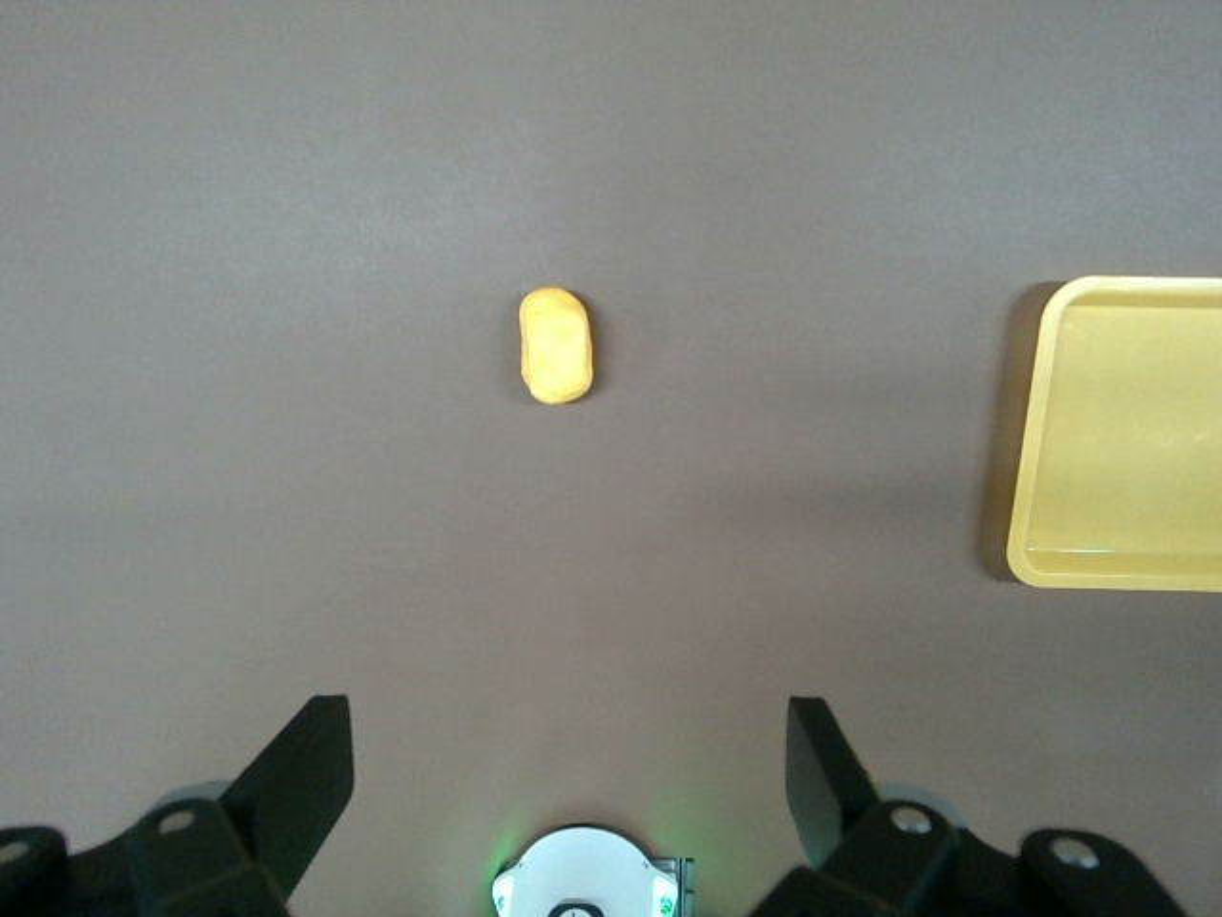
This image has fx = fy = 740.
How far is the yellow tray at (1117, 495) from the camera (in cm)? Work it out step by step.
Real size ≈ 26.0 cm
Edges: (1115, 277), (1115, 587)
Size in the image = 587 - 277 = 310 px
Distance = focal length × real size / size in the image = 740 × 26.0 / 310 = 62.1 cm
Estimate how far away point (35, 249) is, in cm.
62.6
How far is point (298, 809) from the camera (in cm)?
12.6
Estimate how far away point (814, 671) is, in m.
0.680
